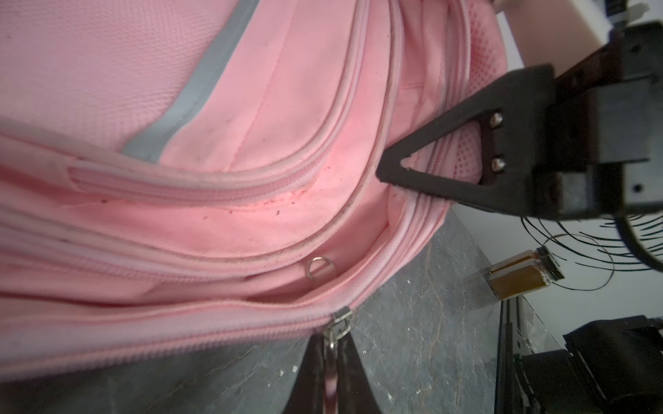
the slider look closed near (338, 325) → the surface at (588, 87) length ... 13.8 centimeters
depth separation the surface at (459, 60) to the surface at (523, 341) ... 25.1 centimeters
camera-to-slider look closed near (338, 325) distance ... 9.3 centimeters
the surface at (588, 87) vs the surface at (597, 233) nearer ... The surface at (588, 87)
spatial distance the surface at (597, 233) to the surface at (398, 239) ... 59.4 centimeters
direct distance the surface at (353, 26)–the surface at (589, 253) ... 63.7 centimeters
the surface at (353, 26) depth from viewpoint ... 12.4 centimeters
